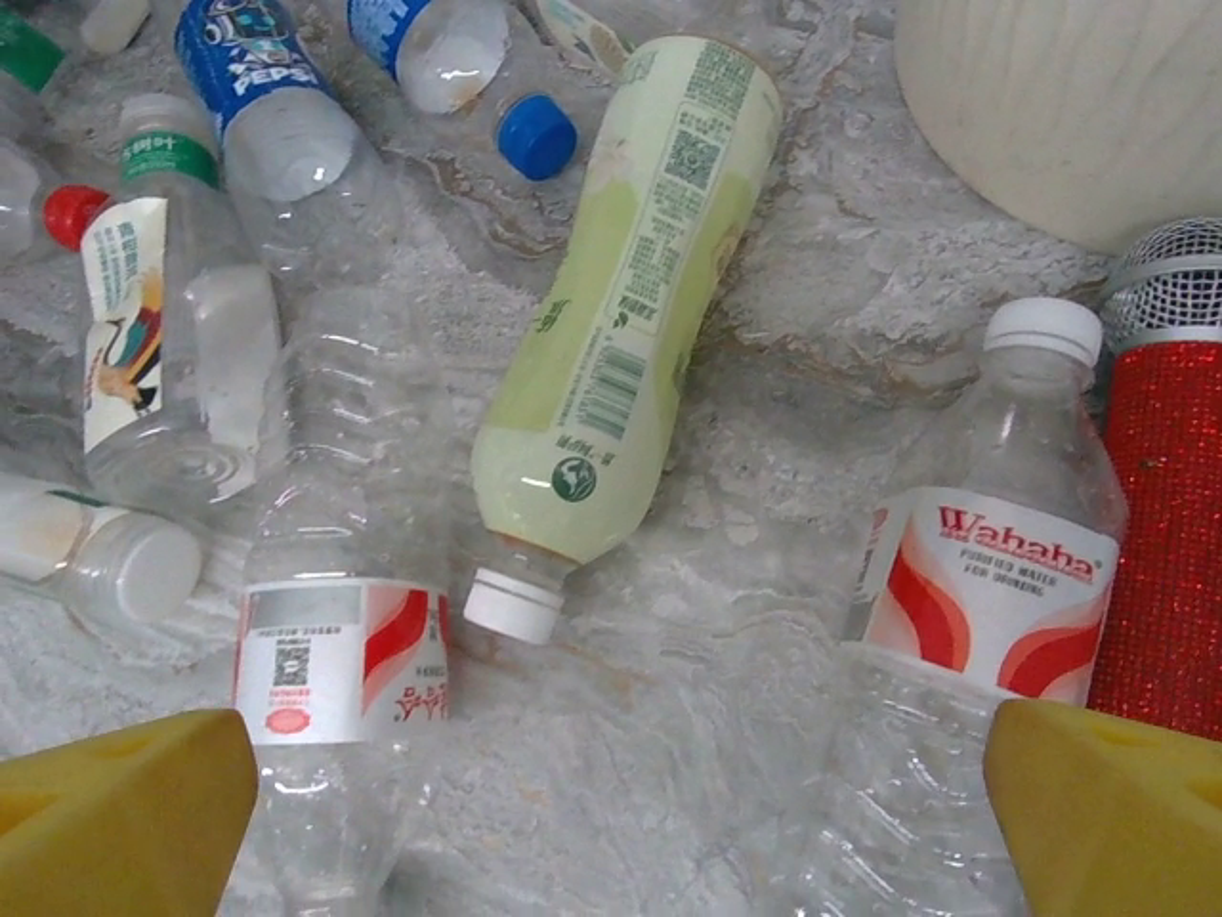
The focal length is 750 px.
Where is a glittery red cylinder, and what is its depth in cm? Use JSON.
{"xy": [1165, 535], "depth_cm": 20.4}
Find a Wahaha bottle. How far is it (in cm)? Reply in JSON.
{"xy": [993, 574], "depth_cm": 18.8}
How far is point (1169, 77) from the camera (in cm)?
19.6
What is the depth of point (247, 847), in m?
0.272
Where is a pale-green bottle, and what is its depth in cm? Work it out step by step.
Pixel: (640, 287)
Edges: (502, 632), (723, 42)
Apparent size = √((723 − 502)² + (632 − 42)²) = 630 px
Real size ≈ 21.3 cm
Distance from the camera = focal length × real size ÷ apparent size = 750 × 21.3 ÷ 630 = 25.4 cm
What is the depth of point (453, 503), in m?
0.295
